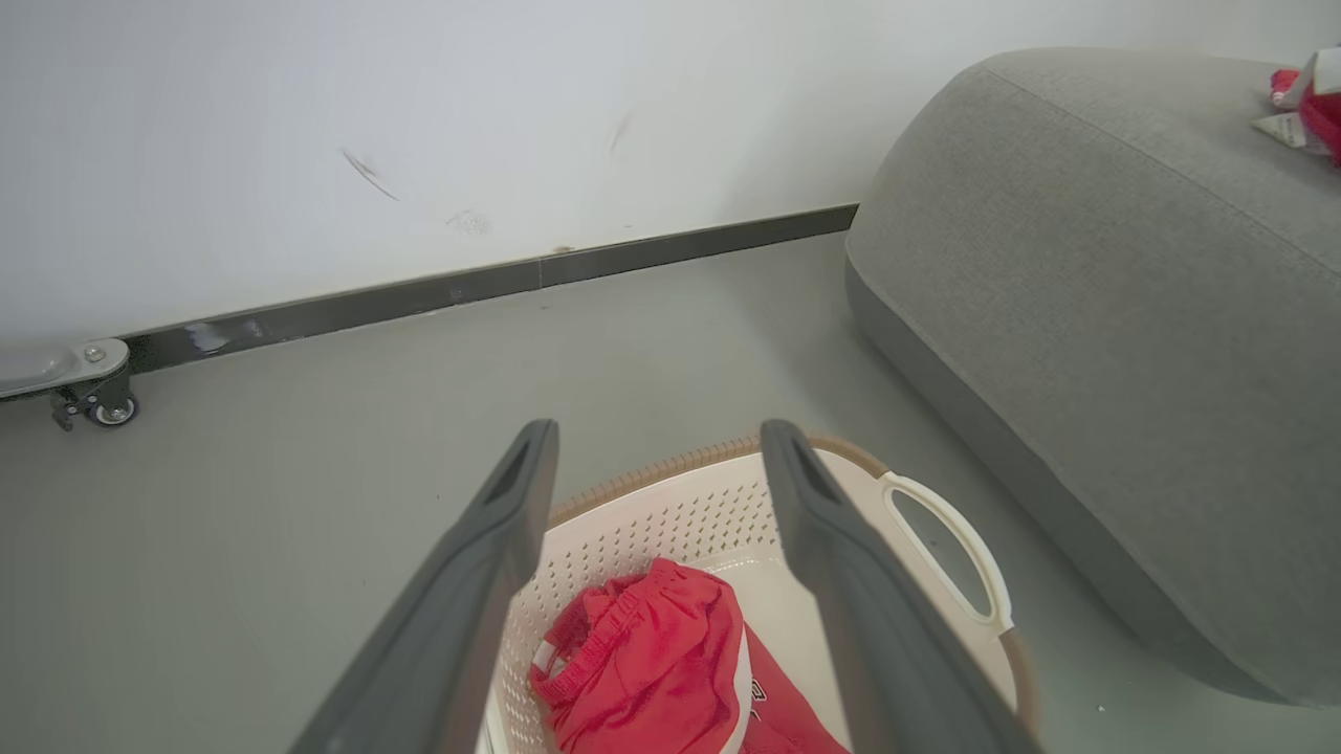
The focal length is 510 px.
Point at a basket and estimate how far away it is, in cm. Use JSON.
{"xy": [682, 511], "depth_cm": 34.7}
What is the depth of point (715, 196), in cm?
67.0
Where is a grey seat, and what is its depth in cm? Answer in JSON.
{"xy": [1096, 234], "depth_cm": 35.0}
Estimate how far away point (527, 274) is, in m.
0.629
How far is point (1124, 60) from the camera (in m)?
0.403
